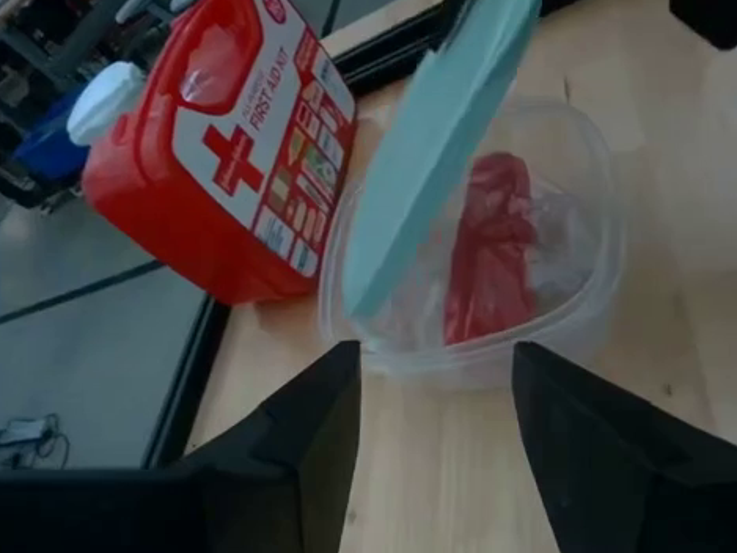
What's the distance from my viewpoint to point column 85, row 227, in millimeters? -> 3225 millimeters
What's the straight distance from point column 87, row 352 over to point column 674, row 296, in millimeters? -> 2498 millimeters
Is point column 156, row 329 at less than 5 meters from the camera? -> yes
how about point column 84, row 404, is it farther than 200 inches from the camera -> no
